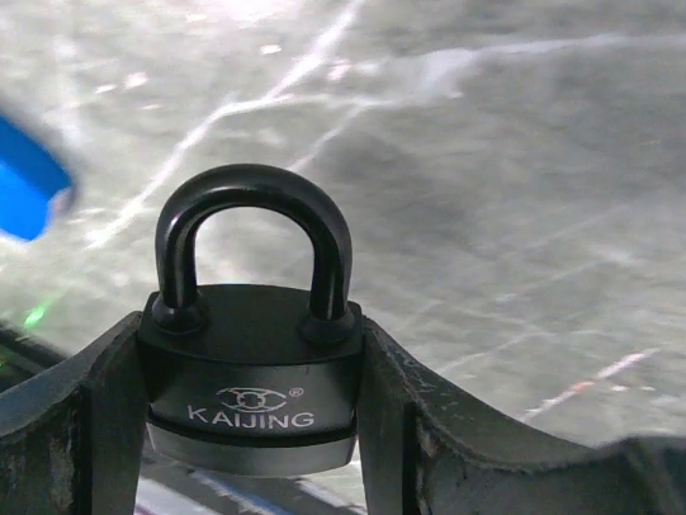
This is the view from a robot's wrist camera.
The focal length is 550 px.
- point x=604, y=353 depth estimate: 7.9in
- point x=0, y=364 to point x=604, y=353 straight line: 12.5in
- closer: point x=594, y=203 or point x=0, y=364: point x=594, y=203
